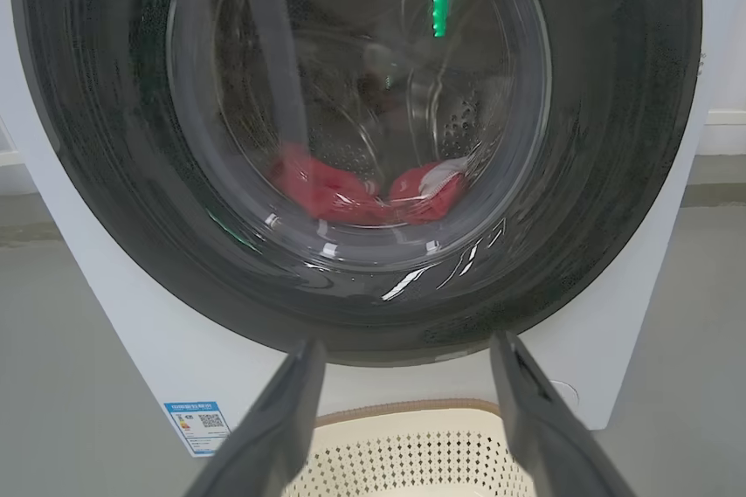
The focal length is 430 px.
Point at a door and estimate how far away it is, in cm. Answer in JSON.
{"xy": [604, 226], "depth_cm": 35.3}
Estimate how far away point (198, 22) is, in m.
0.33
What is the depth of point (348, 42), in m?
0.39
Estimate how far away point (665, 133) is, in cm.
31.1
